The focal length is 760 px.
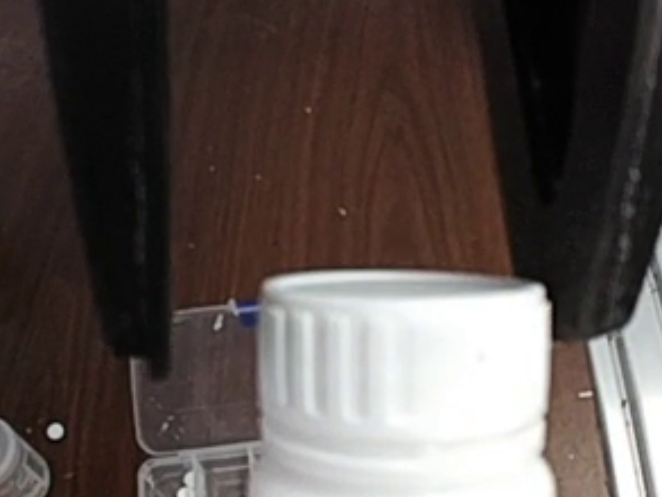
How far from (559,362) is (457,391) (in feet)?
1.01

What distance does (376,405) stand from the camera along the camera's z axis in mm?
64

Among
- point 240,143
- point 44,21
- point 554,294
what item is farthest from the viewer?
point 240,143

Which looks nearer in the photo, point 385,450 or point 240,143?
point 385,450

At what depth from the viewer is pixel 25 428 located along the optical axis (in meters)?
0.36

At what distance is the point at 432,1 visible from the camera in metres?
0.54

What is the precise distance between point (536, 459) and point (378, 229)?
0.34m

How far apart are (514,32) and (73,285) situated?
0.36 m

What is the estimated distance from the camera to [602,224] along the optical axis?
7.2 cm

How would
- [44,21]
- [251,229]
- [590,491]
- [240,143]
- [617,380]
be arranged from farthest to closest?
[240,143], [251,229], [617,380], [590,491], [44,21]

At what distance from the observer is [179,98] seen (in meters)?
0.50

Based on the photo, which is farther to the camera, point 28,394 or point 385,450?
point 28,394

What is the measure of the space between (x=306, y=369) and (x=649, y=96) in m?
0.04

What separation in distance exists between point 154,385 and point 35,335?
80mm

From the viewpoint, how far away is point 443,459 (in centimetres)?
6.4

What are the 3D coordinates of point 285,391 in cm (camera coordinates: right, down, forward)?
(-0.4, 1.3, 6.9)

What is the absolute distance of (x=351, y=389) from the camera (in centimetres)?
6.5

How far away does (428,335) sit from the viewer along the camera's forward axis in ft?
0.21

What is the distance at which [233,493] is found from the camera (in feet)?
1.06

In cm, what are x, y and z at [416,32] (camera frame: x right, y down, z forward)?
(6.0, -15.2, 51.9)

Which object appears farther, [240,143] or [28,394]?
[240,143]

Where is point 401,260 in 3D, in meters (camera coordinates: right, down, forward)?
(0.037, 0.007, 0.398)
